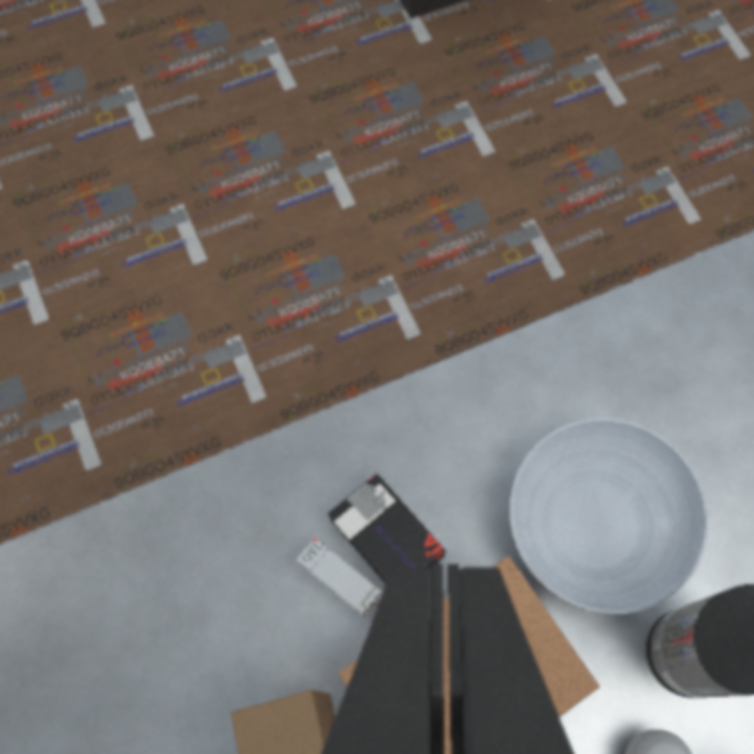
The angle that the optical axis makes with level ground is 68 deg.
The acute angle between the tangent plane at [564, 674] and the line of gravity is 90 deg.
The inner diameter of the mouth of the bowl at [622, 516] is 12.5 cm.
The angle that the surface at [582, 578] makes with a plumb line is 55 deg.
